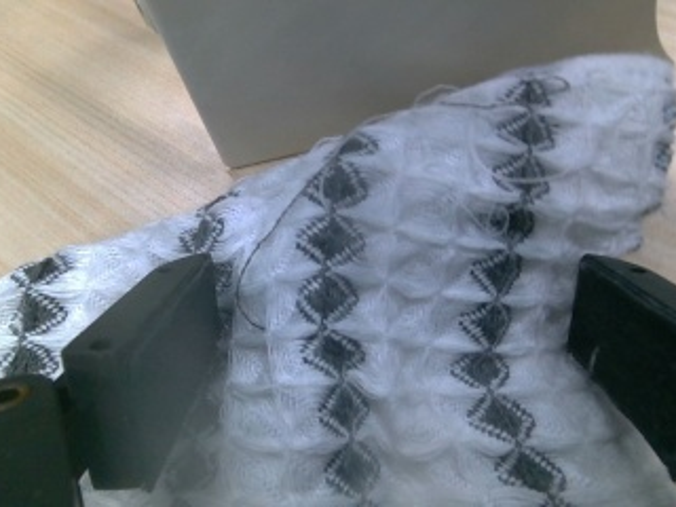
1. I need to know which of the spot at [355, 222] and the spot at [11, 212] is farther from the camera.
the spot at [11, 212]
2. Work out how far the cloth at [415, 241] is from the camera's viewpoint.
9.5 centimetres
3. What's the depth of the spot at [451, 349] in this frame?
8.6 centimetres
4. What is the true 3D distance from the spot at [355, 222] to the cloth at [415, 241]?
1.3 centimetres
